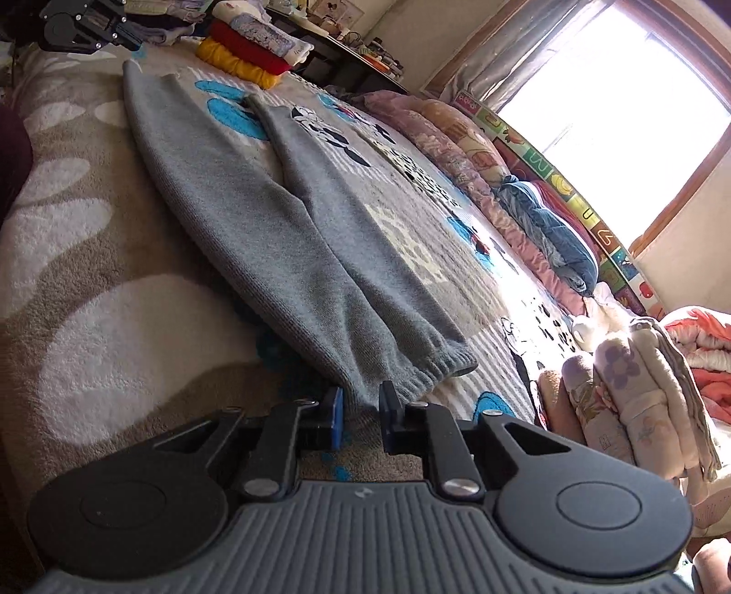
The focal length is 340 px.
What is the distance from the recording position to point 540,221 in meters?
1.19

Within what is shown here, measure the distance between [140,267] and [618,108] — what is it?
2.12 metres

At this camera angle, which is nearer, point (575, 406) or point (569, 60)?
point (575, 406)

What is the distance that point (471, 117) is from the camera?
1632 millimetres

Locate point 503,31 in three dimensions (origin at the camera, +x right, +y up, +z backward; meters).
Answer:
(0.825, 1.600, -1.347)

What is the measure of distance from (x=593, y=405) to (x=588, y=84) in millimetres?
1905

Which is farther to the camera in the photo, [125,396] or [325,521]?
[125,396]

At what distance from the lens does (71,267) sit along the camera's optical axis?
0.458 feet

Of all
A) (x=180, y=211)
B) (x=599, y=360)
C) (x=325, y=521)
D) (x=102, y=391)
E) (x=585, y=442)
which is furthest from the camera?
(x=599, y=360)

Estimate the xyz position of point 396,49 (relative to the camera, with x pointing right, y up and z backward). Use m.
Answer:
(0.244, 1.789, -1.853)

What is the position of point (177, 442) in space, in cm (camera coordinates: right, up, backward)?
(-4.5, -3.3, -6.9)

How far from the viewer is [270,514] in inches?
1.91

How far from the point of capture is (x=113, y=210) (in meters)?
0.18

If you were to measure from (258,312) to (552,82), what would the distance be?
205.9 centimetres

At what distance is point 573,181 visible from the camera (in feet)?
4.80

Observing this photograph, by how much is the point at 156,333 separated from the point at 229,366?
0.04m

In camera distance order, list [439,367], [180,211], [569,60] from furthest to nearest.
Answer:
1. [569,60]
2. [439,367]
3. [180,211]

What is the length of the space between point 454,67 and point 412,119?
71.7 cm

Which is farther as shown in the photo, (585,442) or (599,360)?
(599,360)

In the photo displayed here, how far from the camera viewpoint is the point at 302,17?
1106 millimetres

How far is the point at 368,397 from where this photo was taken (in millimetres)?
189

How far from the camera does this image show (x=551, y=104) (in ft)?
4.63

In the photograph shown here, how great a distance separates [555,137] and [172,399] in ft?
6.55
